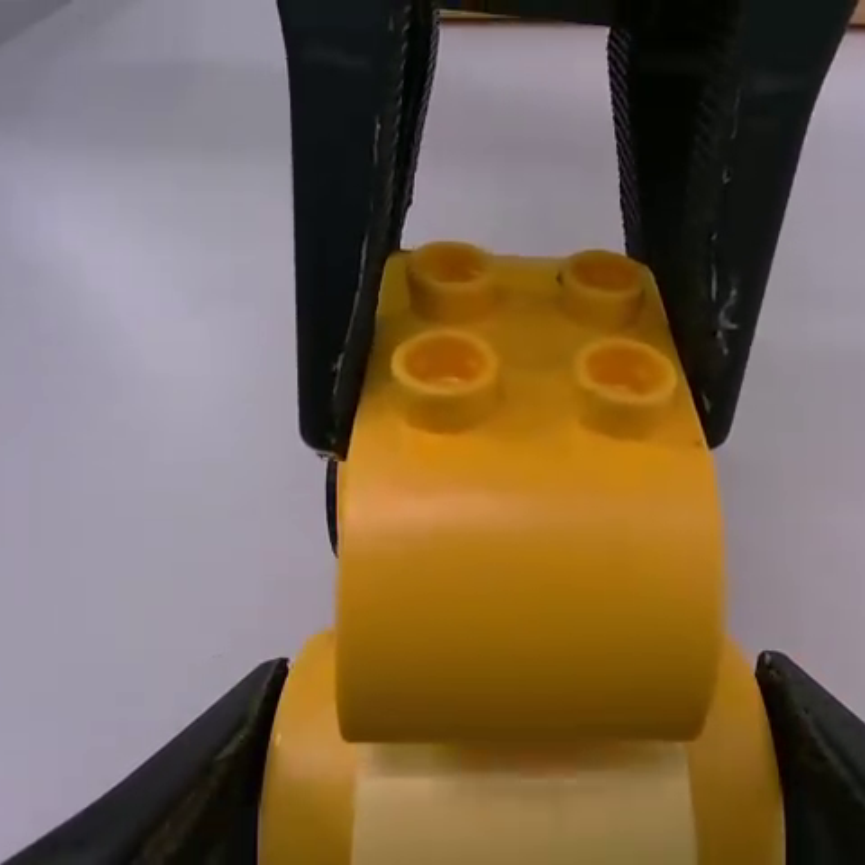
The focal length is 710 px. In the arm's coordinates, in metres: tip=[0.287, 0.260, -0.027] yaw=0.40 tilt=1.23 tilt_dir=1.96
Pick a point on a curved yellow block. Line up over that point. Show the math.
Curved yellow block: pixel (527, 602)
Going straight down, the gripper lands at: (526, 700)
Gap right in the picture: about -0.001 m
Gap up in the picture: about -0.009 m (as if seen from straight overhead; perspective puts the point's pixel above the landing spot)
Picture right, in the arm's axes = (cos(yaw), sin(yaw)) = (cos(0.40), sin(0.40)) = (0.921, 0.389)
Picture up, in the arm's axes = (-sin(yaw), cos(yaw)) = (-0.389, 0.921)
Move = gap right * picture right + gap up * picture up = -0.001 * (0.921, 0.389) + (-0.009) * (-0.389, 0.921) = (0.003, -0.009) m
New position = tip + move = (0.287, 0.260) + (0.003, -0.009) = (0.290, 0.251) m
Distance to move = sqrt(0.003^2 + (-0.009)^2) = 0.009 m
Lined up before the move (within 0.02 m)? 0.009 < 0.02, so yes
